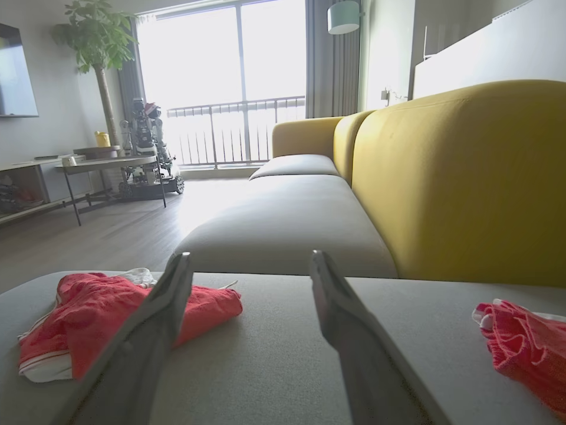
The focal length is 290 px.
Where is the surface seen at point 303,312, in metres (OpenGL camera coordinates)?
(0.027, -0.134, -0.399)

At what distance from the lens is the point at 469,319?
1.287ft

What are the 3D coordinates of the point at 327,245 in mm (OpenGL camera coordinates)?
(105, -78, -720)

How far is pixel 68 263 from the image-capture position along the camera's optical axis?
1.444 m

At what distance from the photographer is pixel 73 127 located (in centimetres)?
269.4

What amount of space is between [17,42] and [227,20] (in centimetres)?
215.1

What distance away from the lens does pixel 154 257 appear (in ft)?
4.904

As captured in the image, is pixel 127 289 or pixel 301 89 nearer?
pixel 127 289

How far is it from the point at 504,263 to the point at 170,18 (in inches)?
161.42

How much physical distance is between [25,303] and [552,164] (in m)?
0.896

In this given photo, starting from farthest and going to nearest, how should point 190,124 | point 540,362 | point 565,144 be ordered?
1. point 190,124
2. point 565,144
3. point 540,362

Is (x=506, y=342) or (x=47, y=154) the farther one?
(x=47, y=154)

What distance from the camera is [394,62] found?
1929mm

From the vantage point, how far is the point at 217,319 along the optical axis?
34.2 cm

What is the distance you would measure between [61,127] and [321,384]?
129.39 inches

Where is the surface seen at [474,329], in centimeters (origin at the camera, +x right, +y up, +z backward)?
(22.8, -13.9, -37.3)

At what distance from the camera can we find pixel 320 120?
2.613 meters

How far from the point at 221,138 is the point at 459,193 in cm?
344.5

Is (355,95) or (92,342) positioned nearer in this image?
(92,342)

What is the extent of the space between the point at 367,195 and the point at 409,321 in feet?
2.483

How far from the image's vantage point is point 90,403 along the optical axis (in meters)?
0.054

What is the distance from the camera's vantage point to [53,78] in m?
2.455

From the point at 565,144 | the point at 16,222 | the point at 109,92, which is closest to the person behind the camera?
the point at 565,144
